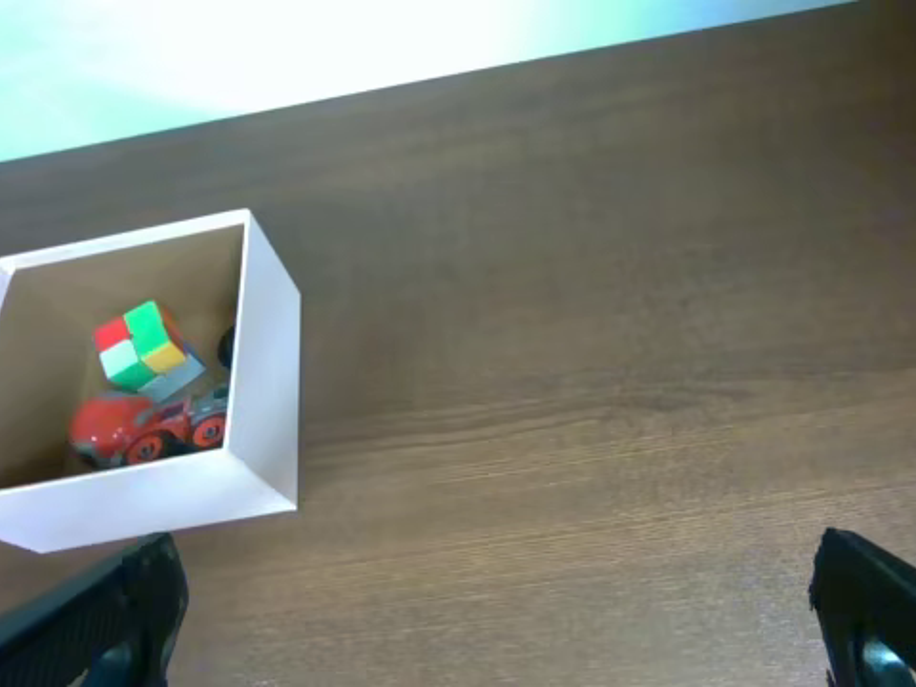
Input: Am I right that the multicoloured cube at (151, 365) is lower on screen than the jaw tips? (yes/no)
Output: no
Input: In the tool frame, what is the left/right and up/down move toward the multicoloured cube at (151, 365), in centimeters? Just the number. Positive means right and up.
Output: (-24.4, -13.2)
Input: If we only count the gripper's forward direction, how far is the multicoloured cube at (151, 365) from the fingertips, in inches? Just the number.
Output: 12.9
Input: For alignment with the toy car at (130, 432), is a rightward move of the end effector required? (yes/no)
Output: no
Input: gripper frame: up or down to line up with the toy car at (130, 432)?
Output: down
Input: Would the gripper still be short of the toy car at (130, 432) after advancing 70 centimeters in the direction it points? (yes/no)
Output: no
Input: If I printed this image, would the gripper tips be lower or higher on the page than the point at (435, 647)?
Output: higher
